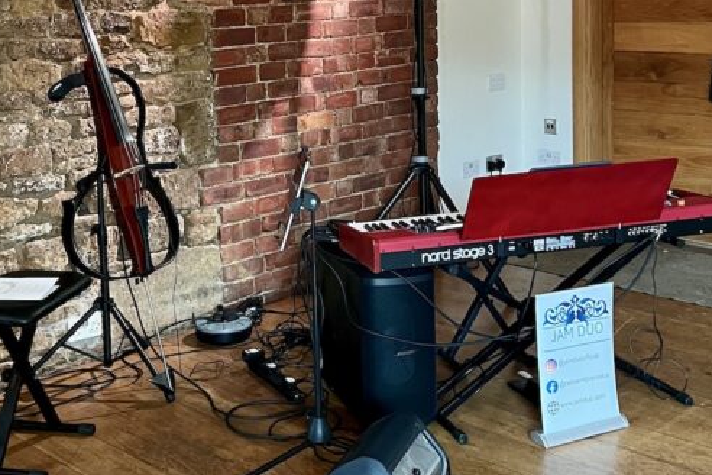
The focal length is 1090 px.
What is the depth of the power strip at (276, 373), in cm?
376.4
